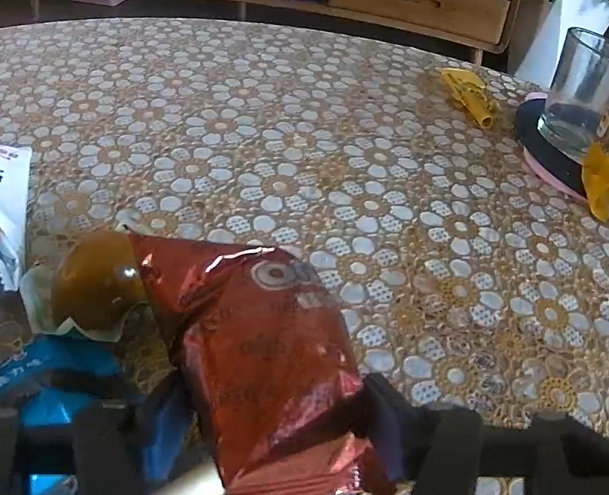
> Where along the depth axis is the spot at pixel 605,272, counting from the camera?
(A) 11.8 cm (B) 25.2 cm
B
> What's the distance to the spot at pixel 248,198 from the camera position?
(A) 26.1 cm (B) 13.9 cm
A
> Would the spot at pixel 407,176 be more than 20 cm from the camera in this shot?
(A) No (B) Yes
B
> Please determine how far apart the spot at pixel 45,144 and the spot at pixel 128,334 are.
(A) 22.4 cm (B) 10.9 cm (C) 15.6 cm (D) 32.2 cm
C
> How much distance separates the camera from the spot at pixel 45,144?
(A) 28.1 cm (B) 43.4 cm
A
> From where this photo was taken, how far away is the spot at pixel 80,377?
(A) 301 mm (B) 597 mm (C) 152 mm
C
